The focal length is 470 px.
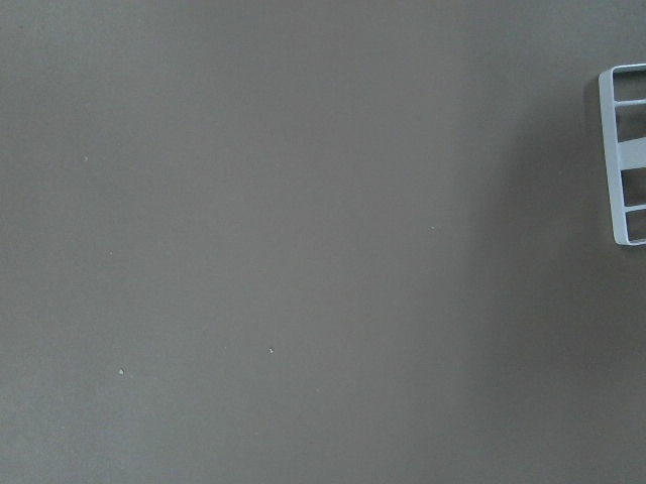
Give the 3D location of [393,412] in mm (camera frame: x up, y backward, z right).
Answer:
(-128, -357, 53)

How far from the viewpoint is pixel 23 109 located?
33.3 cm

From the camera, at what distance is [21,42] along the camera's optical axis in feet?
1.09

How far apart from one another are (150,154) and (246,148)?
6.9 centimetres

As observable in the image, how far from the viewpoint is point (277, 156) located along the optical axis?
1.125ft

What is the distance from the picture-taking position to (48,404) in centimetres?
34.2

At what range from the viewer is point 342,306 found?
351 millimetres

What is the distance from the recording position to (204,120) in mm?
339

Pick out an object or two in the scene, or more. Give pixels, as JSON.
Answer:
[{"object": "white wire rack", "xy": [626, 151]}]

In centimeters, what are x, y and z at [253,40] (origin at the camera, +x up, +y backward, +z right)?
(14.7, -33.8, -5.0)

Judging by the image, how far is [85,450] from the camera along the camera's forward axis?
345mm

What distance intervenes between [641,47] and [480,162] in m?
0.15

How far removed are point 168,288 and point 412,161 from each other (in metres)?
0.20

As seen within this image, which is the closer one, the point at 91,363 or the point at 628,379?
the point at 91,363

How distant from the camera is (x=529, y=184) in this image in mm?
355

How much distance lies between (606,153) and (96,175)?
381mm
